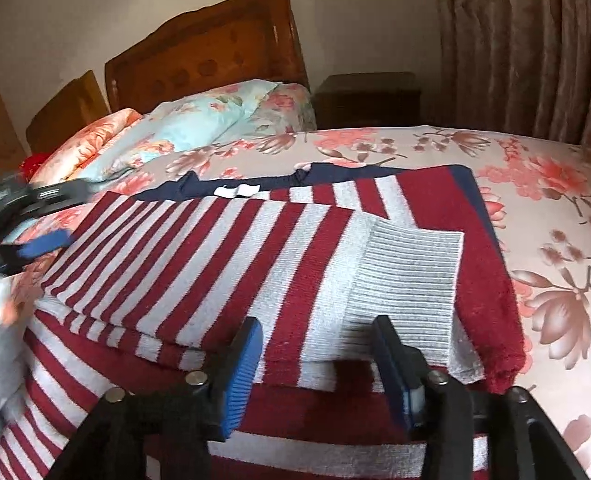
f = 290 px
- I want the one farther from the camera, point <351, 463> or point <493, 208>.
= point <493, 208>
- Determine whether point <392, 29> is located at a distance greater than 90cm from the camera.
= yes
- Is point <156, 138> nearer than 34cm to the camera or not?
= no
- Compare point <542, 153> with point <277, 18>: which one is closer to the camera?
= point <542, 153>
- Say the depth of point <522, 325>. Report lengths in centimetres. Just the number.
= 11.0
